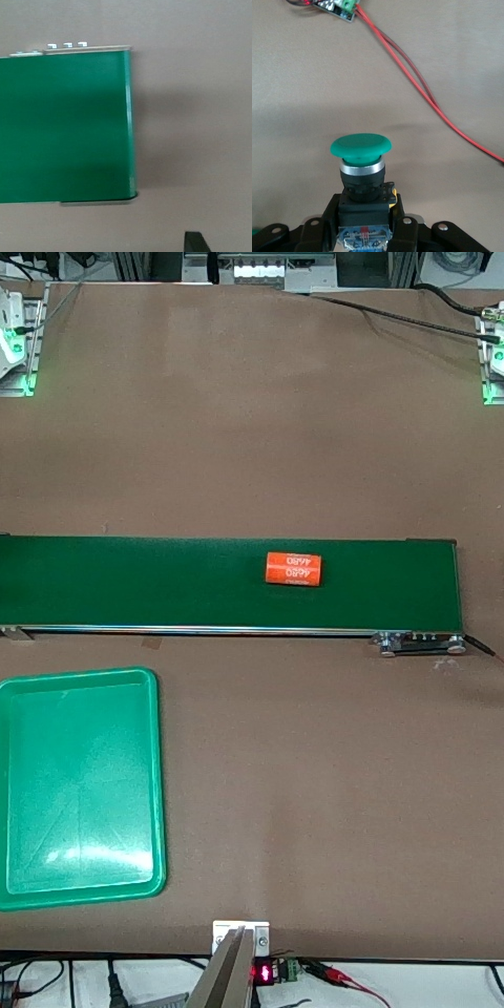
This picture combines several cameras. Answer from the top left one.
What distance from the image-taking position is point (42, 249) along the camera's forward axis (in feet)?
1.435

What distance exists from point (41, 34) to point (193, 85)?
0.597 ft

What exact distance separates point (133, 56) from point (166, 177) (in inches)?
6.06

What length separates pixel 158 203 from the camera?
0.420m

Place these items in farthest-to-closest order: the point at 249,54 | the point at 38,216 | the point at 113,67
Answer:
the point at 38,216, the point at 249,54, the point at 113,67

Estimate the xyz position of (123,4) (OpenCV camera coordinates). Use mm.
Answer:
(-3, -132, 354)

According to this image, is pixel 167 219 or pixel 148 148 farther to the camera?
pixel 167 219

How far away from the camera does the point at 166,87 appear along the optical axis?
0.379 metres

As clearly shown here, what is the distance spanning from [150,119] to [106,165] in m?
0.089

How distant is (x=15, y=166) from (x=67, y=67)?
11.3 centimetres

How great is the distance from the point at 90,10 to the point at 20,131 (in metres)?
0.151

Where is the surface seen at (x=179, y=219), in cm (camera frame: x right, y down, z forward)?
(6.9, 12.0, 42.6)

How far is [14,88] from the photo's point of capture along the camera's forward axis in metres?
0.307

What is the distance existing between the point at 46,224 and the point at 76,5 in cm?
27.6

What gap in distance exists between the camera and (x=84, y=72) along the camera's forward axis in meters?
0.305

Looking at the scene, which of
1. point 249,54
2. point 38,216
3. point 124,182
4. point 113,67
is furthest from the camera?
point 38,216

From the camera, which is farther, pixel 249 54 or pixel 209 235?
pixel 209 235

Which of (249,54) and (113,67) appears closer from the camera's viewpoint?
(113,67)

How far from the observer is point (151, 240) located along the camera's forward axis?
1.425 ft

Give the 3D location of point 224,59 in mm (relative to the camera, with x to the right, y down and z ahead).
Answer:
(111, -75, 371)

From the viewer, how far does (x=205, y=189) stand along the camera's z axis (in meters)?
0.414

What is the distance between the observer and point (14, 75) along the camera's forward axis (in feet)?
0.998

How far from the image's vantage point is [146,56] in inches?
14.54
